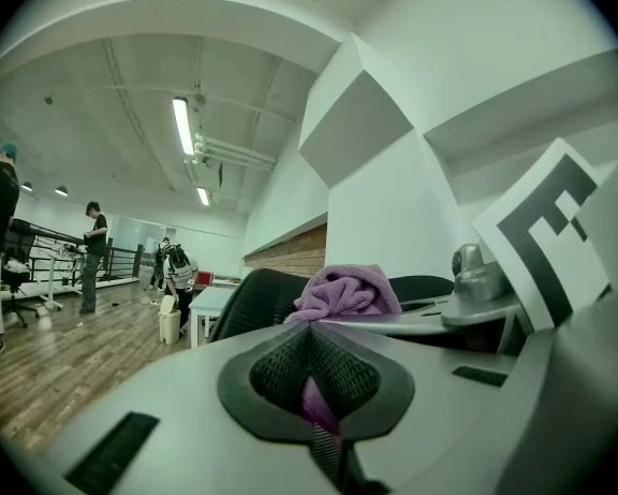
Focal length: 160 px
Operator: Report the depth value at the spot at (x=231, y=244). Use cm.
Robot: Approx. 422.1 cm.
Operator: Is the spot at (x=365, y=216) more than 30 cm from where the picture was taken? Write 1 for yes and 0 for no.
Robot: 1
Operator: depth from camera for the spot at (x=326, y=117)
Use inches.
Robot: Approx. 17.3 in.
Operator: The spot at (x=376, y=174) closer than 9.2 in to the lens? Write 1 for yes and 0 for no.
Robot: 0
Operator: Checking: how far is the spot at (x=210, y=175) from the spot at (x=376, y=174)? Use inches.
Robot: Approx. 133.5 in.
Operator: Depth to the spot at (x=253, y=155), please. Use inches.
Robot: Approx. 88.4 in.
